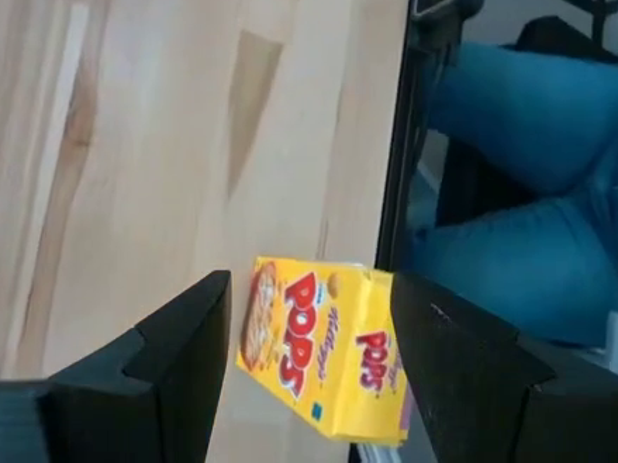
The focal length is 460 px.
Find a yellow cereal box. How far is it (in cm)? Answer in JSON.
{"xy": [318, 345], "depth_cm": 21.7}
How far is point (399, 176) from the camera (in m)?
0.359
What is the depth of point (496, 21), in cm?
179.6
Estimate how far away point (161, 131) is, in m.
0.287
